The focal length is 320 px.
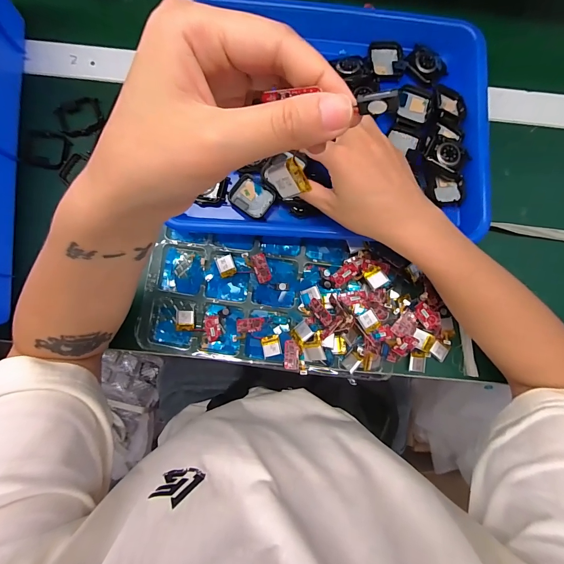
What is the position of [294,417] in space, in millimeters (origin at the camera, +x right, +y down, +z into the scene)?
(14, 148, 353)

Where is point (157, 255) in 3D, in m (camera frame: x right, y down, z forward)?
(-0.128, -0.027, 0.334)

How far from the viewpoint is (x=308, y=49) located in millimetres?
120

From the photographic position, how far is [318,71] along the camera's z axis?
122 millimetres

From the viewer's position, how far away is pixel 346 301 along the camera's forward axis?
33.4cm

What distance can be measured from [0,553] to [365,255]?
33.0 cm

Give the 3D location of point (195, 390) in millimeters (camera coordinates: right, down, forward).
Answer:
(-134, 168, 499)

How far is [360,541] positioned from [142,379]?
775mm

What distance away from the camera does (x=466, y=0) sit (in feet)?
4.470

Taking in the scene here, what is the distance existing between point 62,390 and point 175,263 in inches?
6.04

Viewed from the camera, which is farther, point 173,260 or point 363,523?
point 173,260

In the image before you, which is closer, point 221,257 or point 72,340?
point 72,340

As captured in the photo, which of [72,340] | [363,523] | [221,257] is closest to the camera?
[363,523]

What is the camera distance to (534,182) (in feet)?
1.345

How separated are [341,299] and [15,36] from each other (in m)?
0.438

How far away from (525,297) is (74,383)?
1.230 ft

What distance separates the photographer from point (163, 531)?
0.194 m

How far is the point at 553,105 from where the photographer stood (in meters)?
0.358

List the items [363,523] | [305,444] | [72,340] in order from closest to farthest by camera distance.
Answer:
[363,523], [72,340], [305,444]

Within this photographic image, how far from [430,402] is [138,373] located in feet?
2.317

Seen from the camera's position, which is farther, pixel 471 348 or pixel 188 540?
pixel 471 348

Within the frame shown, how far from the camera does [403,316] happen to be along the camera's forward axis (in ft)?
1.076

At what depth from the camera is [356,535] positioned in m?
0.210
